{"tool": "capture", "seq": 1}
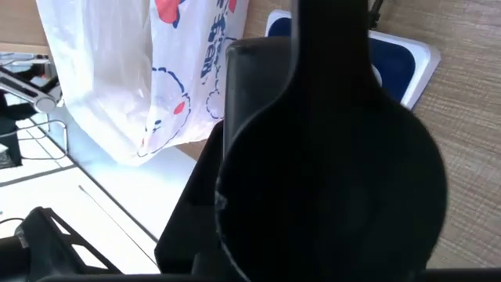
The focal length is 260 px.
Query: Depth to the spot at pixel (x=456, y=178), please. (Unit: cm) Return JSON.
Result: {"value_cm": 15.7}
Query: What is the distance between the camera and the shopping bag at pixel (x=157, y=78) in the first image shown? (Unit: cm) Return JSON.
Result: {"value_cm": 18.4}
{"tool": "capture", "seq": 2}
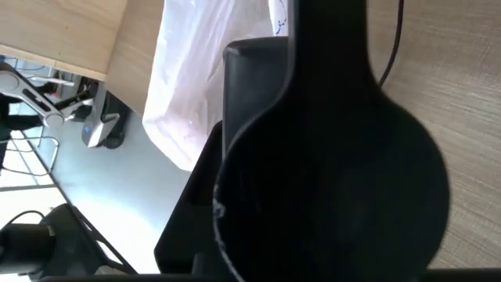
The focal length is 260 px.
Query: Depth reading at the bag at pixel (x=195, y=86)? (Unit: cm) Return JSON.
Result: {"value_cm": 42.6}
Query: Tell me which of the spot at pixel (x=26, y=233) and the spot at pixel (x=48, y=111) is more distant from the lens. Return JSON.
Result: {"value": "spot at pixel (x=48, y=111)"}
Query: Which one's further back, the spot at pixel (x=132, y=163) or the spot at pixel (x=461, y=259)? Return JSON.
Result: {"value": "spot at pixel (x=132, y=163)"}
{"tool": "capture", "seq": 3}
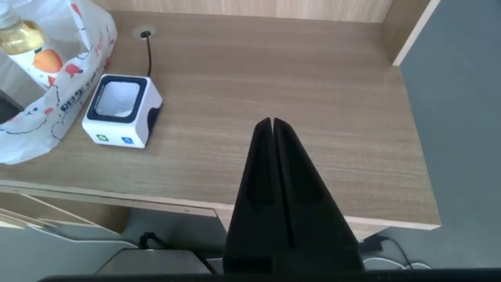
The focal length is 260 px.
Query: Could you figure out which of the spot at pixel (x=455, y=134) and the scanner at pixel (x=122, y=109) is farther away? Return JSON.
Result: {"value": "spot at pixel (x=455, y=134)"}
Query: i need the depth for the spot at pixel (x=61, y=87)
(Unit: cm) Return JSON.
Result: {"value_cm": 41.4}
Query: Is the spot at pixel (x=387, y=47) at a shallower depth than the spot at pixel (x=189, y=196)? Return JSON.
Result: {"value": false}
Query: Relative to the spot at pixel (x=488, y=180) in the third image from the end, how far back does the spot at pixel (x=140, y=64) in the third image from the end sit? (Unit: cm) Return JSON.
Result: {"value_cm": 17.4}
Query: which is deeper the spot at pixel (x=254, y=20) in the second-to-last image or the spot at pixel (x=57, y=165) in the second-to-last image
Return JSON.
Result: {"value": "spot at pixel (x=57, y=165) in the second-to-last image"}
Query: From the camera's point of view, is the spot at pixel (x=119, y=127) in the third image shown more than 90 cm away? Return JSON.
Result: {"value": false}
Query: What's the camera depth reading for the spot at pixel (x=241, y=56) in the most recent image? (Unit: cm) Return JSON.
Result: {"value_cm": 55.5}
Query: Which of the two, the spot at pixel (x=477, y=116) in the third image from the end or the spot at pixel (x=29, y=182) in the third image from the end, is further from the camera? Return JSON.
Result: {"value": "spot at pixel (x=29, y=182) in the third image from the end"}
